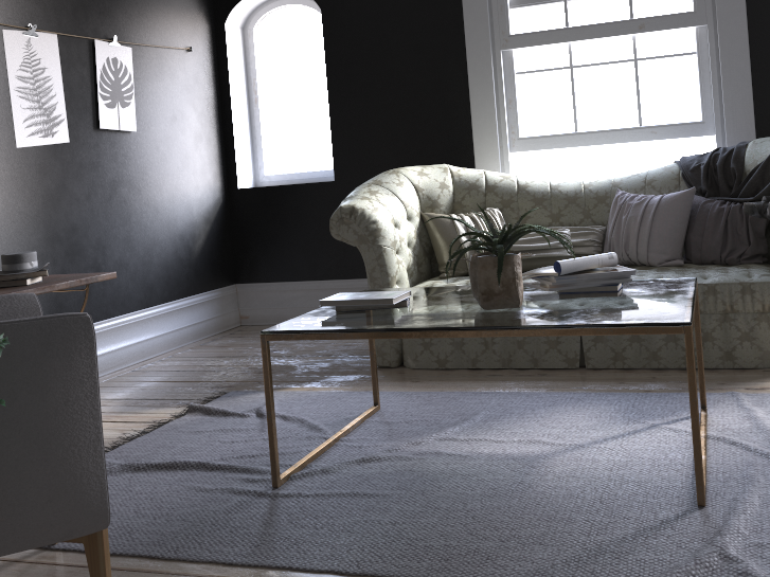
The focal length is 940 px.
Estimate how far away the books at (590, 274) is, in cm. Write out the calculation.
Endpoints: (554, 276), (635, 274)
True size ≈ 31.8 cm
Size in the image = √((635 − 554)² + (276 − 274)²) = 81 px
Depth = focal length × true size ÷ size in the image = 940 × 31.8 ÷ 81 = 369.0 cm
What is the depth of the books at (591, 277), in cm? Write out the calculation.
Endpoints: (534, 280), (635, 271)
True size ≈ 39.9 cm
Size in the image = √((635 − 534)² + (280 − 271)²) = 101 px
Depth = focal length × true size ÷ size in the image = 940 × 39.9 ÷ 101 = 371.3 cm
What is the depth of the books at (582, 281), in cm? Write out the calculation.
Endpoints: (532, 280), (634, 272)
True size ≈ 40.3 cm
Size in the image = √((634 − 532)² + (280 − 272)²) = 102 px
Depth = focal length × true size ÷ size in the image = 940 × 40.3 ÷ 102 = 371.4 cm
